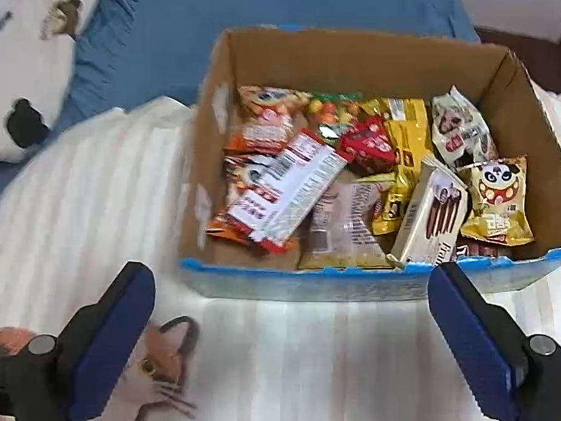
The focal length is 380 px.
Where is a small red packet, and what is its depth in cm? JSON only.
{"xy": [367, 143], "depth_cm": 32.6}
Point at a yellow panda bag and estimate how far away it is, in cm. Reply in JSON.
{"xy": [498, 199], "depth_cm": 27.6}
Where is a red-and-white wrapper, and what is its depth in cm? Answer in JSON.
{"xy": [287, 190], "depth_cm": 30.2}
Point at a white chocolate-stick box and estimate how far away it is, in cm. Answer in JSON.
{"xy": [433, 218], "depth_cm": 27.3}
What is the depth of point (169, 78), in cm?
83.6
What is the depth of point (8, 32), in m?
0.766
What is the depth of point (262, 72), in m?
0.376
